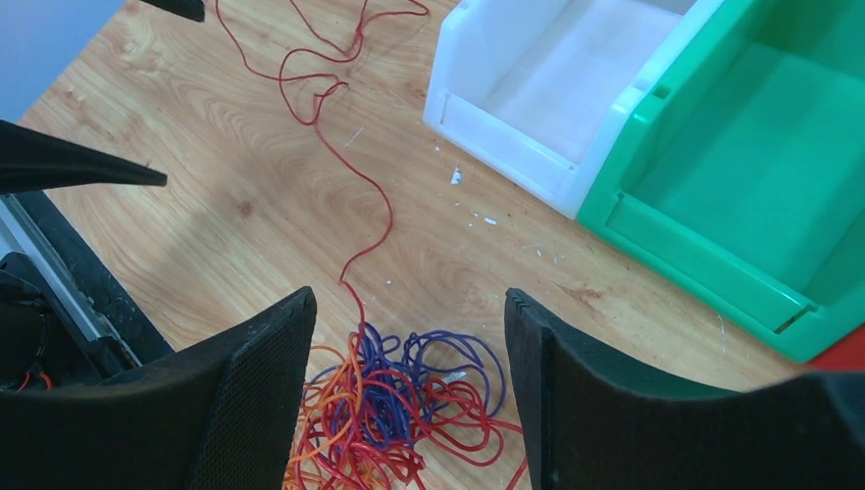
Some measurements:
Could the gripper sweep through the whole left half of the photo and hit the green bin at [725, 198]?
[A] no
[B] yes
A
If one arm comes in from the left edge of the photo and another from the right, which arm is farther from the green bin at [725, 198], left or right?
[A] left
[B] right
A
